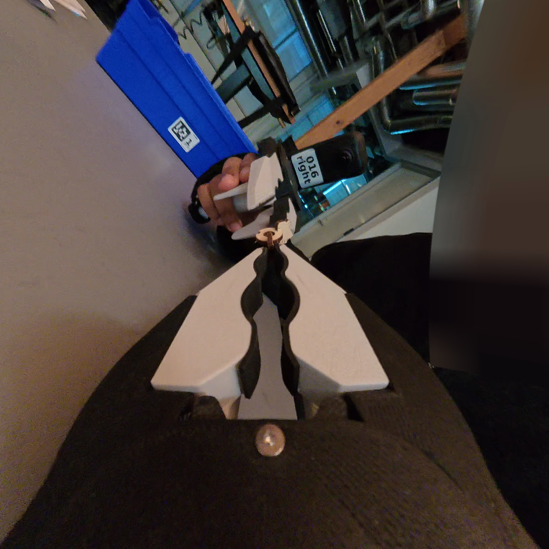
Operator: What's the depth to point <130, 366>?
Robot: 0.069 meters.
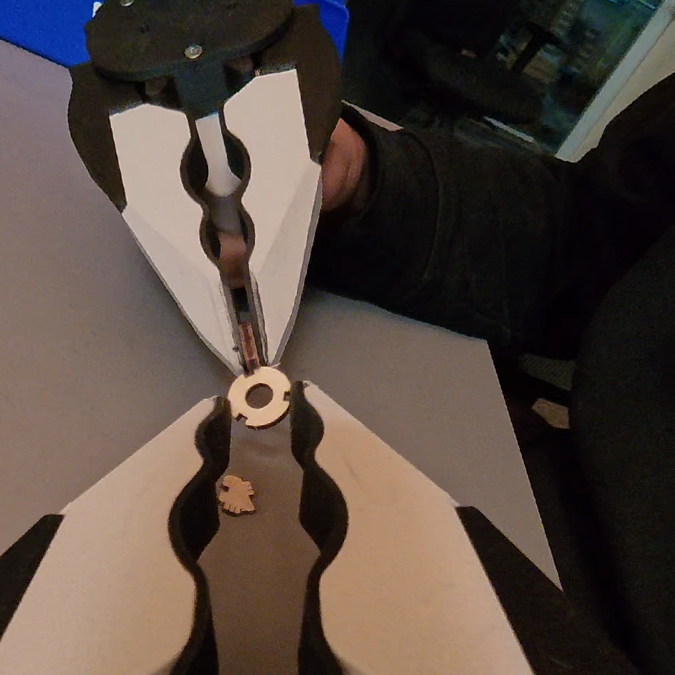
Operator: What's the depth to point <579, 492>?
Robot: 0.311 meters.
